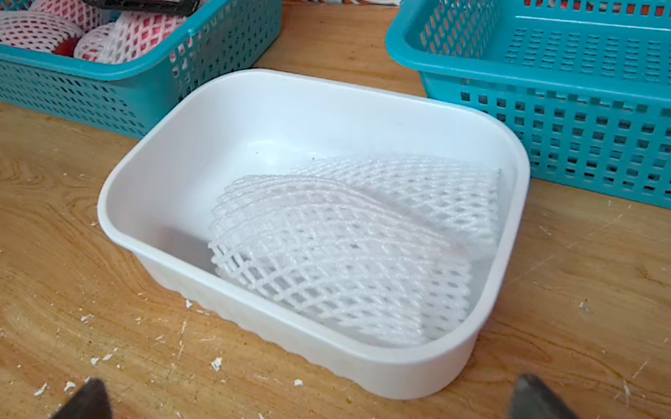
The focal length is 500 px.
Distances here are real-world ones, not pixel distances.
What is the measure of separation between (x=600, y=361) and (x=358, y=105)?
0.20m

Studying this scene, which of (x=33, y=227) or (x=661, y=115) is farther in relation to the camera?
(x=33, y=227)

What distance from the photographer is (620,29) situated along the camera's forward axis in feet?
1.46

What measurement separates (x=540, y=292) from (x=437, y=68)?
136mm

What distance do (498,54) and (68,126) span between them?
0.43m

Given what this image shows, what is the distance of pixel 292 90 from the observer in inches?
14.68

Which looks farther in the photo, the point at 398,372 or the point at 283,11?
the point at 283,11

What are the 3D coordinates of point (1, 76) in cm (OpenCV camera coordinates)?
(-33.1, -12.3, 46.1)

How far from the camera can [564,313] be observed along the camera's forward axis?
0.29 m

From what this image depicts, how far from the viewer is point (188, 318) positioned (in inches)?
12.95

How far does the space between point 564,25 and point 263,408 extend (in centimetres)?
40.9

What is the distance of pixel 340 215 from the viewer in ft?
0.86

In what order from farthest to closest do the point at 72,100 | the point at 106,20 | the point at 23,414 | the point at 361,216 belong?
the point at 106,20
the point at 72,100
the point at 23,414
the point at 361,216

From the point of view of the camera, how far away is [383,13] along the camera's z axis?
53.7 centimetres

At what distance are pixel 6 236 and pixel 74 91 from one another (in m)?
0.12

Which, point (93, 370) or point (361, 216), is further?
point (93, 370)

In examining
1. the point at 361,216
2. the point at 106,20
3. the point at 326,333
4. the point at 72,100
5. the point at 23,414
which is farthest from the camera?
the point at 106,20

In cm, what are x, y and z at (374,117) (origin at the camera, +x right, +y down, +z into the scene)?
(2.7, -6.3, 34.8)

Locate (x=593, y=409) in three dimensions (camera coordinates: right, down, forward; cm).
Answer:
(12.4, 8.7, 26.5)

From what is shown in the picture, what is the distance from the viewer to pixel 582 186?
0.34 m

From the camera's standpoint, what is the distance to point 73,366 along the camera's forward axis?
1.044 feet

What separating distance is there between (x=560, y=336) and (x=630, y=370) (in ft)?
0.11

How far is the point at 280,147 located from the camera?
0.41 meters
